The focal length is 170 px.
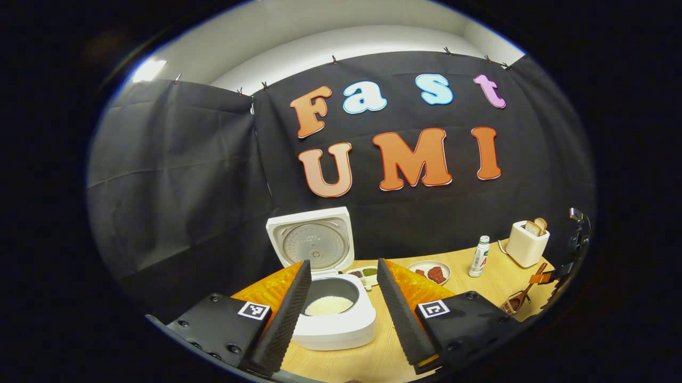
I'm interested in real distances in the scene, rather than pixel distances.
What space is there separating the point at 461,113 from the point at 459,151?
9.25 inches

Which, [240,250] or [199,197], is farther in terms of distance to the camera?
[240,250]

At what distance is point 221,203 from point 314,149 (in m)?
0.612

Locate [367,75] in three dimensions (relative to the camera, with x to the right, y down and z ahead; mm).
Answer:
(155, -761, 737)

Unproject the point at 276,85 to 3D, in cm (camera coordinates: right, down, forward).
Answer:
(-47.5, -93.1, 97.4)

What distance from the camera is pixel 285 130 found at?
0.996 m

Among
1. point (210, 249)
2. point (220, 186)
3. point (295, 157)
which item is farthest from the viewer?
point (295, 157)

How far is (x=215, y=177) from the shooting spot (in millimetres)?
701

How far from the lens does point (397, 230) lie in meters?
0.828

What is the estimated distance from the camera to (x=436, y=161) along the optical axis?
2.269 ft

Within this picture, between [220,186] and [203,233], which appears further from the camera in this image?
[220,186]

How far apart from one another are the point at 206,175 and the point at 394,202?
3.121ft

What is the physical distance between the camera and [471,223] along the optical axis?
0.660 meters

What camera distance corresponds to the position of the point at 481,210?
63.0 centimetres

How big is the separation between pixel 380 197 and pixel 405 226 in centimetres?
21.4

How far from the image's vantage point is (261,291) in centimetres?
8.6

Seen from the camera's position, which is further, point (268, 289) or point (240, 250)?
point (240, 250)

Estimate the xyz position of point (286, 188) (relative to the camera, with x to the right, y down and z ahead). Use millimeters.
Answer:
(-342, -44, 1062)

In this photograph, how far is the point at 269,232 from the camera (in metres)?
0.442

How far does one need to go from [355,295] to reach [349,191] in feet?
1.937

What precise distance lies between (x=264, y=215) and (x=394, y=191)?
0.787 metres

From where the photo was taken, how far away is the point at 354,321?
275mm

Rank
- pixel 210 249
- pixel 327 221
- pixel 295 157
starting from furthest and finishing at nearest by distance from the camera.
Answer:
1. pixel 295 157
2. pixel 210 249
3. pixel 327 221
